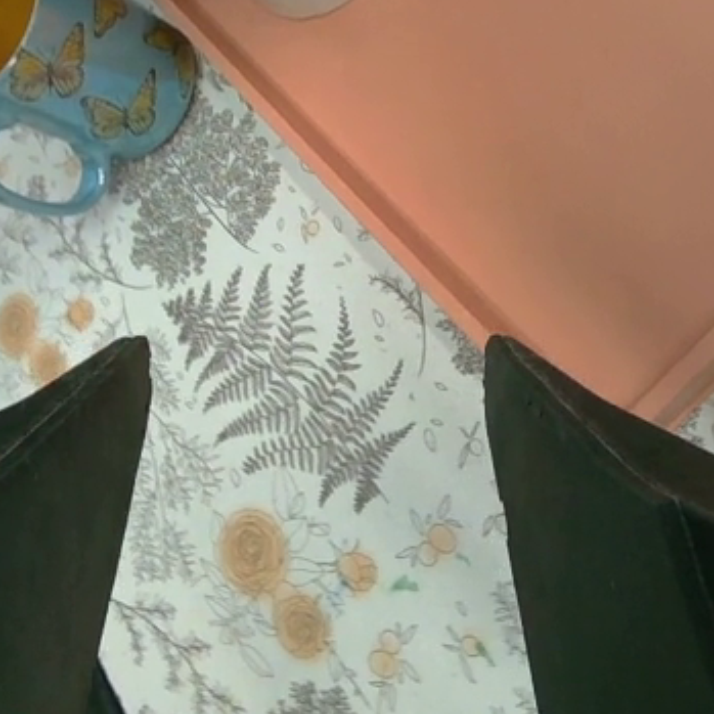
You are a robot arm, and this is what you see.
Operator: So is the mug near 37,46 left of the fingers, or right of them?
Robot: left
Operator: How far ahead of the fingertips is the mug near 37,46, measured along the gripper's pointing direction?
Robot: 22 centimeters
